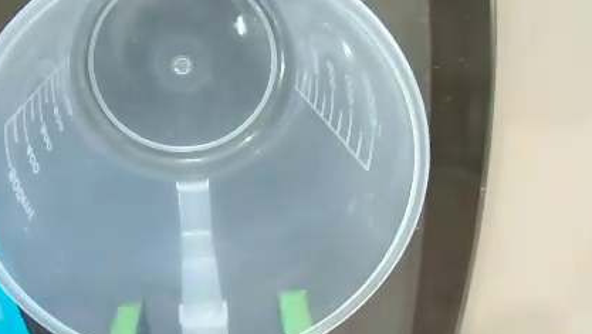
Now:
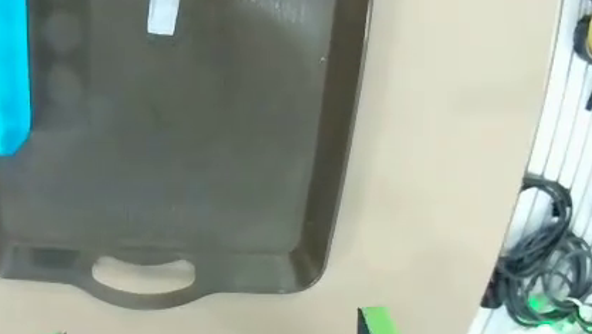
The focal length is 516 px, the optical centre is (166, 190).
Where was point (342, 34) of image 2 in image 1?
[444, 198]
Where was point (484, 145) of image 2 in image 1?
out of view
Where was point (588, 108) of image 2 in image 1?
out of view
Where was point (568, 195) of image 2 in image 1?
out of view
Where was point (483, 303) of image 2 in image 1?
out of view
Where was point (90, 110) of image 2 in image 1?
out of view
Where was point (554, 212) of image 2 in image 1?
out of view
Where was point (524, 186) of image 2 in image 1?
out of view
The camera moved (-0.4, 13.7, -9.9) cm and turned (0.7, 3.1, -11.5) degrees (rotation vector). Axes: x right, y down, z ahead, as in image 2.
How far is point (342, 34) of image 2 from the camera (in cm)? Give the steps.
In image 1: (444, 198)
Lens distortion: too large to triangulate
Depth: about 32.6 cm
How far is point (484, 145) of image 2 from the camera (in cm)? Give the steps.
In image 1: out of view, so can't triangulate
Depth: about 36.6 cm
